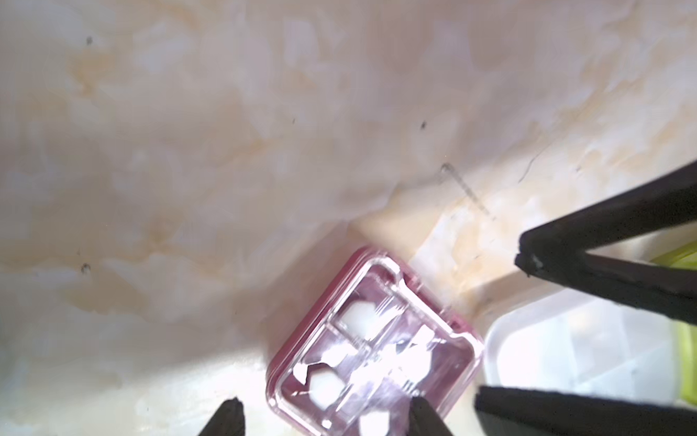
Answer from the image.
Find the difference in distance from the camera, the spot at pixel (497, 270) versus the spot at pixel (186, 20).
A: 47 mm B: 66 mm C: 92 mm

A

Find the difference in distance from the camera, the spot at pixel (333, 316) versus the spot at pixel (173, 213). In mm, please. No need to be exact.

21 mm

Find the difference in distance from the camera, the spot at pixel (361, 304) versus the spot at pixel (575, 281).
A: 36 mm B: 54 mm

A

